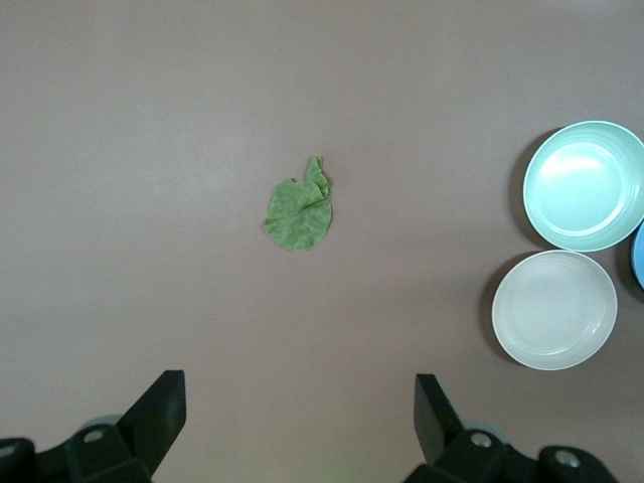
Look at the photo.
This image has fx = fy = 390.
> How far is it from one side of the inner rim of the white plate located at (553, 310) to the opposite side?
18.3 centimetres
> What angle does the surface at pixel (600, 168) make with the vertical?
89°
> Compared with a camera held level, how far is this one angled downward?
83°
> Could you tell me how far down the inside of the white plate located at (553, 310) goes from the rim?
1.7 centimetres
